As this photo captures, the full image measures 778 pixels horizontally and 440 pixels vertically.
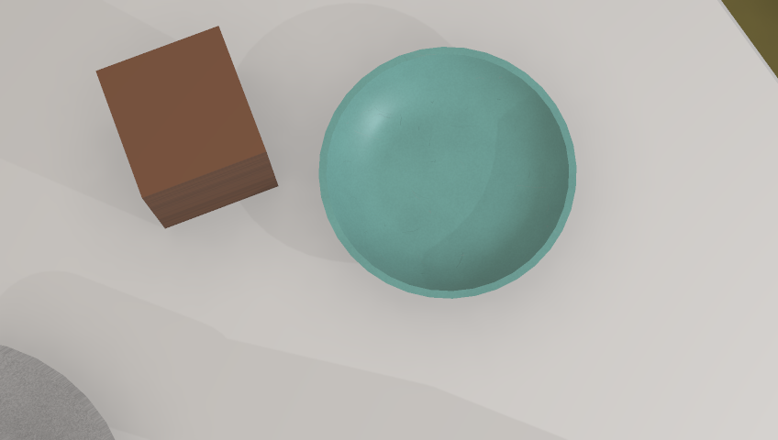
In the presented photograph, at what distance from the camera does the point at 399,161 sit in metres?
0.691

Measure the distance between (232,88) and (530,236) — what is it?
133 mm

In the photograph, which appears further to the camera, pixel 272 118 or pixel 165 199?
pixel 272 118

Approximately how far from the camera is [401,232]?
2.249 feet

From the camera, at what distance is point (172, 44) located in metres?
0.640

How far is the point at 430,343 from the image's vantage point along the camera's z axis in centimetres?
68.1

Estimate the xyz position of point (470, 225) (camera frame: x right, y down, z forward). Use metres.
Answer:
(0.033, 0.002, 0.686)

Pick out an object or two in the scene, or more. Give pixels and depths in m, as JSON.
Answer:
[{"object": "block", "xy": [187, 127], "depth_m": 0.634}]

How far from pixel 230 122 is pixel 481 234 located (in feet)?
0.381

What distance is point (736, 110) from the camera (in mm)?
698

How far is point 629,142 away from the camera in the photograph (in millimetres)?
696

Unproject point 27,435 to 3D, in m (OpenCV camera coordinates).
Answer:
(-0.142, 0.085, 0.670)

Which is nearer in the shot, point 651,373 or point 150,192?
point 150,192

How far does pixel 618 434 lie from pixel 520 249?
0.271 ft

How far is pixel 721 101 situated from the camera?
2.293 feet

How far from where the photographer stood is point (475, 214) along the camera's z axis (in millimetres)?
687

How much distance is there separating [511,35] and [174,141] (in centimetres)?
15.5
